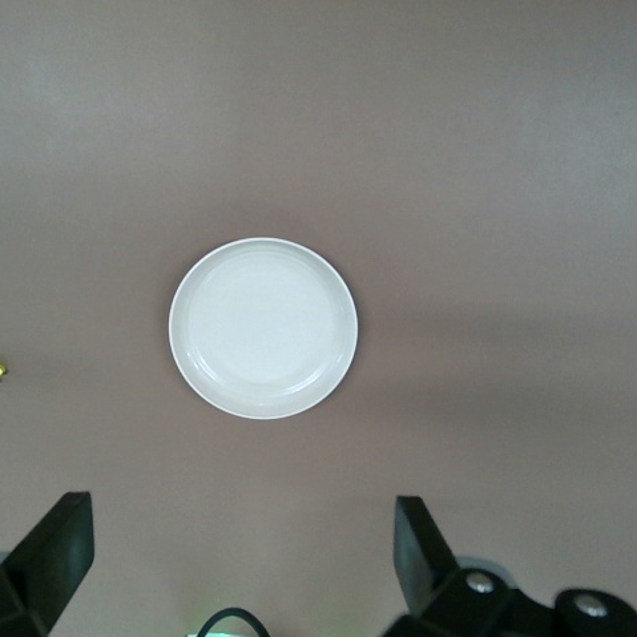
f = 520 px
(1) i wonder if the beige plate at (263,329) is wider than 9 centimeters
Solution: Yes
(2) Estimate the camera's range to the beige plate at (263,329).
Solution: I'd say 56.3 centimeters.
